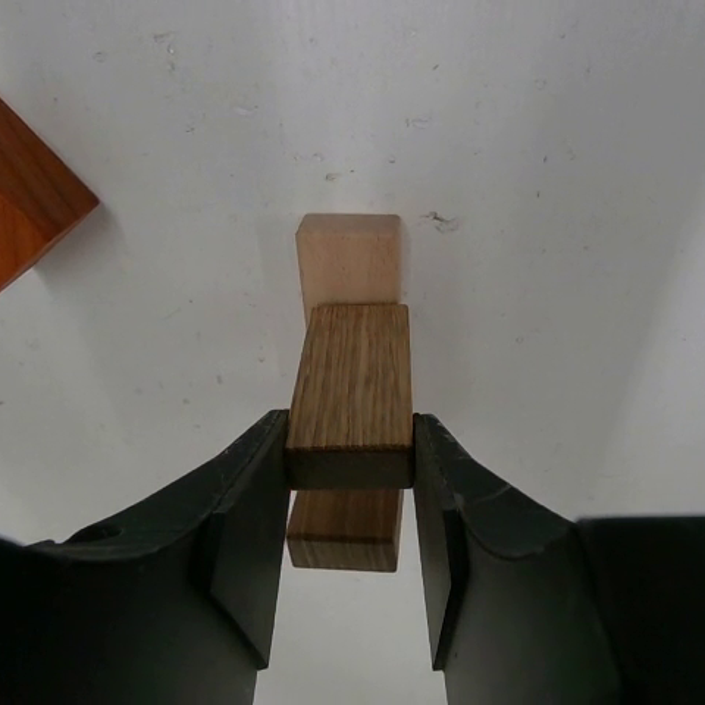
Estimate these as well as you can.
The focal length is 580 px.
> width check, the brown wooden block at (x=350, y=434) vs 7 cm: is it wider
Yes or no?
no
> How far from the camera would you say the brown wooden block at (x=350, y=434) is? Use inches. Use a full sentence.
The estimated depth of the brown wooden block at (x=350, y=434) from the camera is 5.2 in.
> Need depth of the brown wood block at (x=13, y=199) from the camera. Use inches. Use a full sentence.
Looking through the camera, the brown wood block at (x=13, y=199) is about 6.1 in away.
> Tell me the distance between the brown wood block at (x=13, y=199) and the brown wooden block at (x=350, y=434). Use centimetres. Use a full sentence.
The straight-line distance between the brown wood block at (x=13, y=199) and the brown wooden block at (x=350, y=434) is 11.2 cm.
